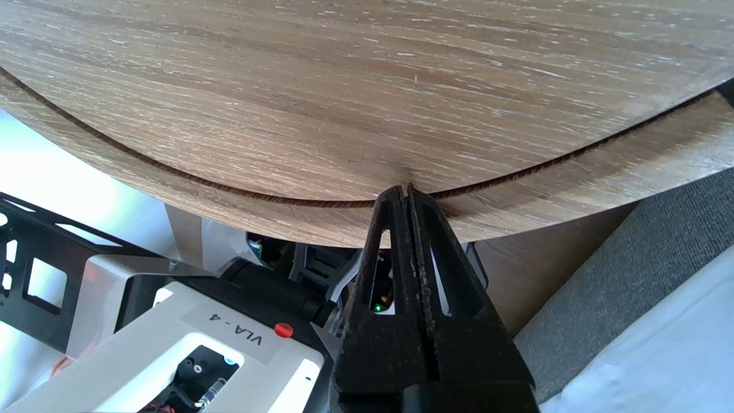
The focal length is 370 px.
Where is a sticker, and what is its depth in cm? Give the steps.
Location: (248, 336)
Edges: (194, 309), (277, 350)
Apparent span = √((277 − 194)² + (350 − 309)²) = 93 px
True span ≈ 9.8 cm
Distance = focal length × true span ÷ apparent span = 370 × 9.8 ÷ 93 = 39.0 cm
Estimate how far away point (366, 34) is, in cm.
10.5
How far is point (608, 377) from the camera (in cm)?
48.6
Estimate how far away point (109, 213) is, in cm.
109.4
